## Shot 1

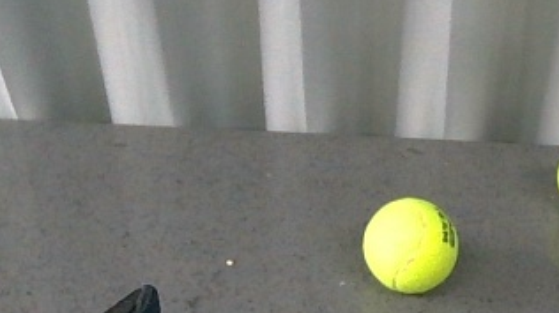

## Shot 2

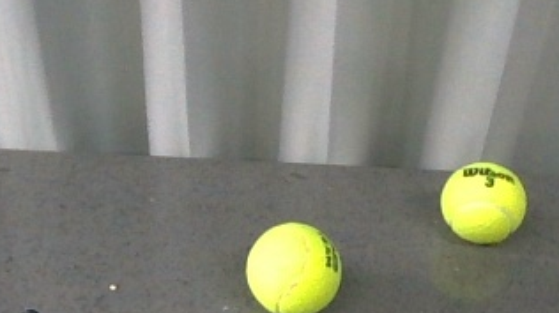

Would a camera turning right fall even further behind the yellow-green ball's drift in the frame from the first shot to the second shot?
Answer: yes
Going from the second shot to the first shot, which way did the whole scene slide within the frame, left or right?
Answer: right
